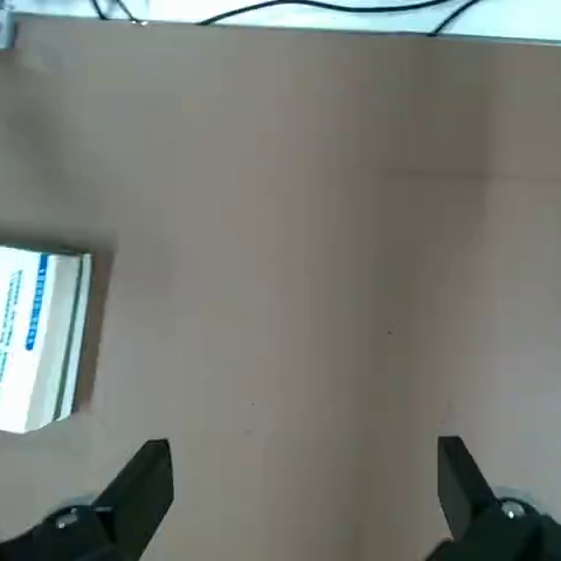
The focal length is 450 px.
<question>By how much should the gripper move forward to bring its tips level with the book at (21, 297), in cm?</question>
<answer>26.6</answer>
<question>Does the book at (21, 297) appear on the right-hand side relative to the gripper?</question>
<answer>No.</answer>
